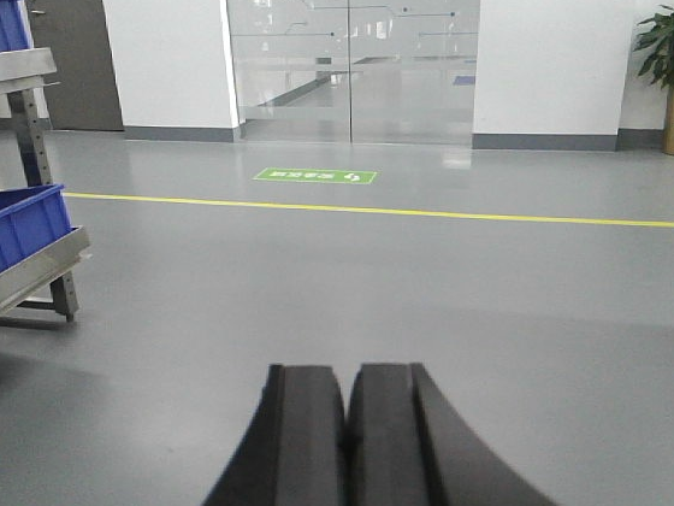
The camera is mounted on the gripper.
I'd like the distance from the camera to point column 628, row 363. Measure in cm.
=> It's 177.8 cm away.
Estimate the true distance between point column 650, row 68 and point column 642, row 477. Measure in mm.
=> Around 3367 mm, point to point.
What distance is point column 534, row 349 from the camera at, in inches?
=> That's 73.4 in.
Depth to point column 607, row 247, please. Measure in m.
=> Roughly 2.584 m.
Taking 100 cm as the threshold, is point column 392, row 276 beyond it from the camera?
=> Yes.
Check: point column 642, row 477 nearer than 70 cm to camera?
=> No.
